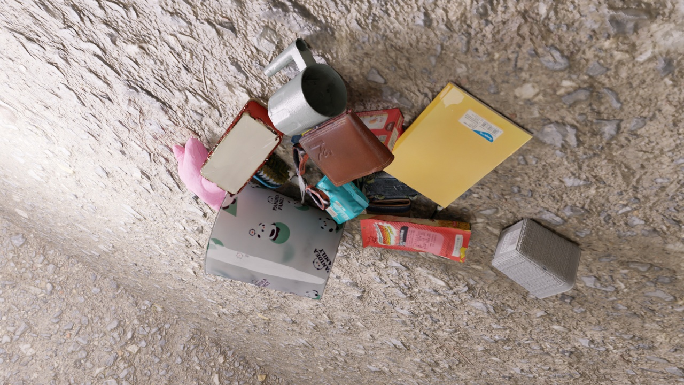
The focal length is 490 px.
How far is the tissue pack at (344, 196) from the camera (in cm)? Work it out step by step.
Opposite edges: (323, 177), (357, 216)
True span ≈ 9.8 cm
Span in pixels = sqrt((357 - 323)^2 + (216 - 177)^2) = 52 px
Distance = focal length * true span / span in pixels = 490 * 9.8 / 52 = 92.3 cm
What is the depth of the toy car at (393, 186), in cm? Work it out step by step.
Opposite edges: (361, 190), (416, 191)
True span ≈ 9.8 cm
Span in pixels = sqrt((416 - 361)^2 + (191 - 190)^2) = 55 px
Distance = focal length * true span / span in pixels = 490 * 9.8 / 55 = 87.3 cm
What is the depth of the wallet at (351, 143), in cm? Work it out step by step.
Opposite edges: (323, 122), (370, 174)
True span ≈ 10.3 cm
Span in pixels = sqrt((370 - 323)^2 + (174 - 122)^2) = 70 px
Distance = focal length * true span / span in pixels = 490 * 10.3 / 70 = 72.1 cm
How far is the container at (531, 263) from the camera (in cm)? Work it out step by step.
Opposite edges: (498, 238), (575, 280)
True span ≈ 15.4 cm
Span in pixels = sqrt((575 - 498)^2 + (280 - 238)^2) = 88 px
Distance = focal length * true span / span in pixels = 490 * 15.4 / 88 = 85.8 cm
